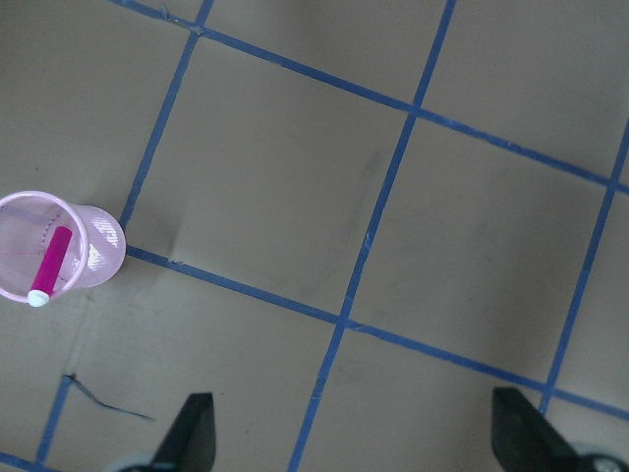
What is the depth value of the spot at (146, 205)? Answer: Around 469 millimetres
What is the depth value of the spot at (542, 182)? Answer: Around 500 millimetres
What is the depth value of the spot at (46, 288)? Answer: Around 355 millimetres
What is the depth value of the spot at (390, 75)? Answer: Around 489 millimetres
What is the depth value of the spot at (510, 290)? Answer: Around 496 millimetres
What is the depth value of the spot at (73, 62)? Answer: Around 465 millimetres
